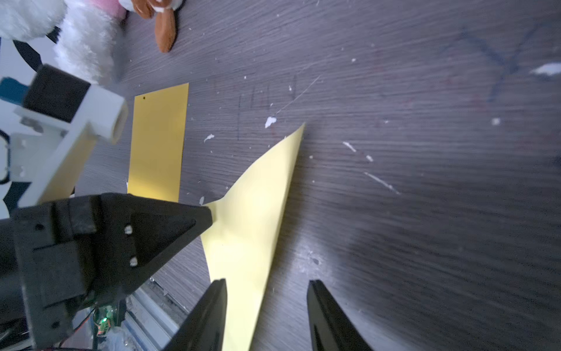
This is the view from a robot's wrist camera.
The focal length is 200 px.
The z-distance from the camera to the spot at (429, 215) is 10 cm.
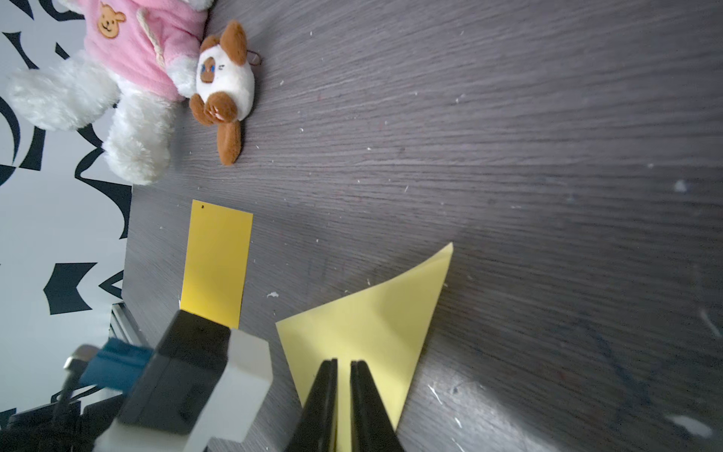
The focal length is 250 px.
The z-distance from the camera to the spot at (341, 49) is 18 cm.
